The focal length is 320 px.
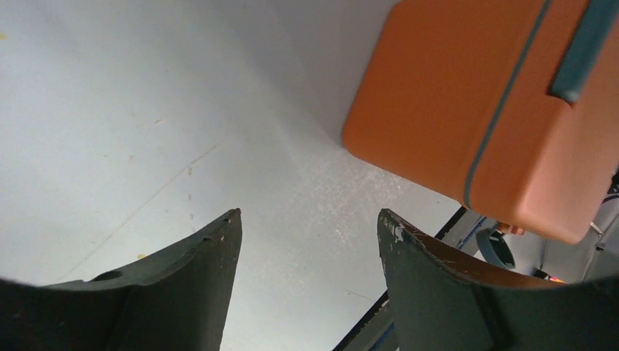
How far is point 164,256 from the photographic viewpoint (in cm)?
8.9

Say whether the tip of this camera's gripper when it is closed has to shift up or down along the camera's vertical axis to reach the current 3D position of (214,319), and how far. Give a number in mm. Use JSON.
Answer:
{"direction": "down", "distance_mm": 30}

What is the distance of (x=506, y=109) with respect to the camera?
7.13 inches

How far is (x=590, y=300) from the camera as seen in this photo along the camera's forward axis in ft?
0.13

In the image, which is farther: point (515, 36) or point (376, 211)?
point (376, 211)

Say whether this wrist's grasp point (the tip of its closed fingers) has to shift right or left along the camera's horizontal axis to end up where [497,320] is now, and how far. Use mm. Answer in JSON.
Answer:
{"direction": "right", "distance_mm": 34}

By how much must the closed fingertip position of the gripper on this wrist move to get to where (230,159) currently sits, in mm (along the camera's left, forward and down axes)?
(58, 83, -31)

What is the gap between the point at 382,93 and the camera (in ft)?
0.84

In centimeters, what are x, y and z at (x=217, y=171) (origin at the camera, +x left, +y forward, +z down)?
(6.9, 23.0, -0.3)

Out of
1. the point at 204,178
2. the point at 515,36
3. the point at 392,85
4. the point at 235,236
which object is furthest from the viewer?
the point at 392,85

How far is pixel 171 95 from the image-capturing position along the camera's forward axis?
0.20 m

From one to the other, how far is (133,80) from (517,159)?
22.3 centimetres

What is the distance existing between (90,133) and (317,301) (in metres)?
0.27

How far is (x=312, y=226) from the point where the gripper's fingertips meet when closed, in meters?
0.16

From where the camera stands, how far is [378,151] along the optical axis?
252 mm

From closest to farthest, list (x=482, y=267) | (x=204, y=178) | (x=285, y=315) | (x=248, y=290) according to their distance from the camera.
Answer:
(x=482, y=267) → (x=204, y=178) → (x=248, y=290) → (x=285, y=315)

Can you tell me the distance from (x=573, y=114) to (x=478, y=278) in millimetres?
160

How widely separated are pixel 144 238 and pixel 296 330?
0.671 ft

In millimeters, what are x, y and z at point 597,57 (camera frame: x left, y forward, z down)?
(-150, 164, -62)

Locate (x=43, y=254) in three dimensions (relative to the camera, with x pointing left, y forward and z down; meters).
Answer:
(0.158, 0.183, 0.046)

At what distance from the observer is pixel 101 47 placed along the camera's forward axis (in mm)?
168

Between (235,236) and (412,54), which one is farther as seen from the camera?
(412,54)

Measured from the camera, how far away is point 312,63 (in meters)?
0.25

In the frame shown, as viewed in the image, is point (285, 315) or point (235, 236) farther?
point (285, 315)

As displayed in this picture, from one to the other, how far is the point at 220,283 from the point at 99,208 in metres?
0.13

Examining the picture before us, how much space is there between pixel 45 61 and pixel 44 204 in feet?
0.26

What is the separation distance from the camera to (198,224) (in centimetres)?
23.4
